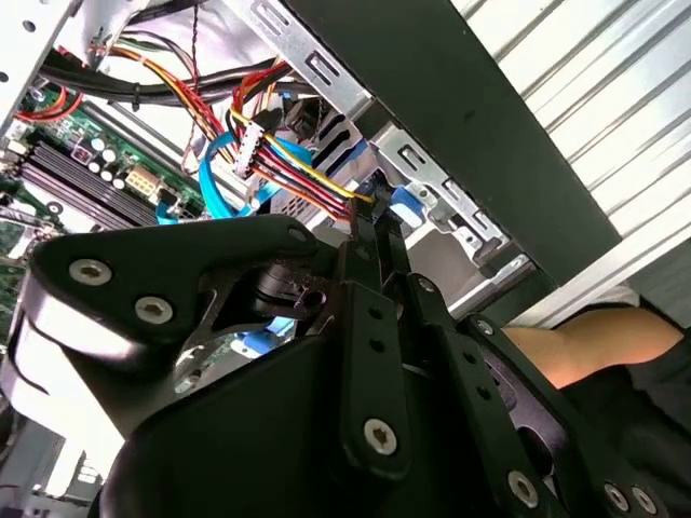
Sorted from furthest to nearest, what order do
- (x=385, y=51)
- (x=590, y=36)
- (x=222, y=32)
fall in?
1. (x=590, y=36)
2. (x=222, y=32)
3. (x=385, y=51)

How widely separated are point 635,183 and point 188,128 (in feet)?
1.28

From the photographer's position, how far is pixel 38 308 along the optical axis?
65 mm

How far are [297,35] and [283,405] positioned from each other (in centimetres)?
11.5

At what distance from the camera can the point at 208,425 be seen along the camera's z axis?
0.06 m

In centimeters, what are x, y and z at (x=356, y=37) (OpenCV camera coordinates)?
(0.4, -6.9, 13.3)

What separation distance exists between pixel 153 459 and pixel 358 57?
12.5cm

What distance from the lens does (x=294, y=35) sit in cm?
13.5

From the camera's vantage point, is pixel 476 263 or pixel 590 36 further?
pixel 590 36

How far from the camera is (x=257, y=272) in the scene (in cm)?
10.5

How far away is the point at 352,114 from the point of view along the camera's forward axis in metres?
0.15

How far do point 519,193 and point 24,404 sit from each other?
0.17 meters

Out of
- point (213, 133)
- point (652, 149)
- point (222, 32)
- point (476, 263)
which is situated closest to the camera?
point (476, 263)

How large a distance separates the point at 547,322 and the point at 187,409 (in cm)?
49.6

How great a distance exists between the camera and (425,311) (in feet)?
0.38

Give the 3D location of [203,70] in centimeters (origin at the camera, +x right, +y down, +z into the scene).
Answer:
(-9.5, -12.6, 28.8)

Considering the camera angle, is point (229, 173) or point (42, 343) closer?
point (42, 343)

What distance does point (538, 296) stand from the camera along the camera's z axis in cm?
20.7

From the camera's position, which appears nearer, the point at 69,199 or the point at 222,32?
the point at 222,32

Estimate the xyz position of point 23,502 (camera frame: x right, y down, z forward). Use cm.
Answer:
(-24.5, 18.7, 32.3)

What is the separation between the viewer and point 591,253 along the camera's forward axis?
195 mm

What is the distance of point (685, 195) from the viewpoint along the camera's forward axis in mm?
400

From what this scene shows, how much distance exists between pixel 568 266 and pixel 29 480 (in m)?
0.41
